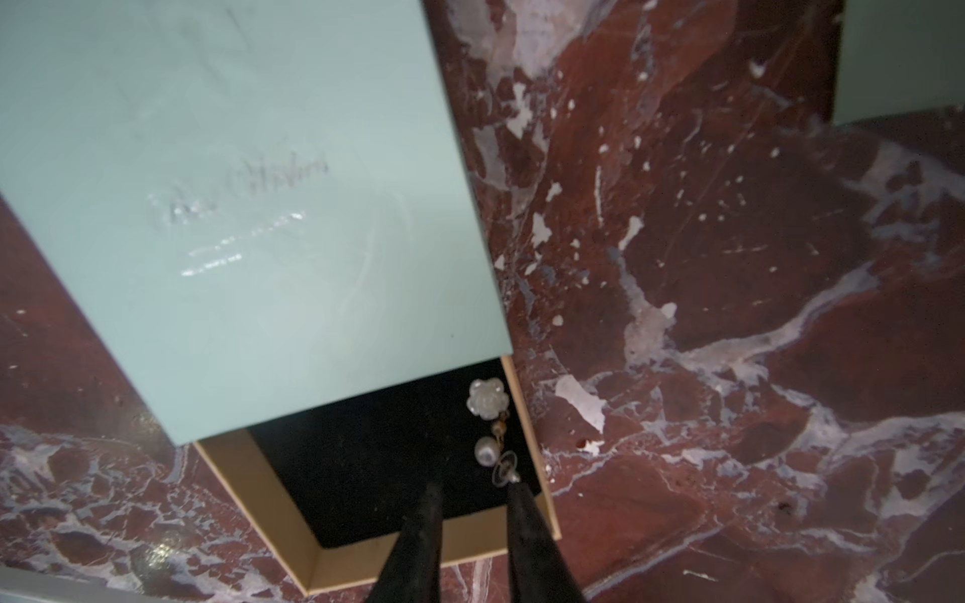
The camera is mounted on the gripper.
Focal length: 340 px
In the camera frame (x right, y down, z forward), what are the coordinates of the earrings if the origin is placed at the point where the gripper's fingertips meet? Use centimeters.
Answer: (0.4, -2.1, 0.2)
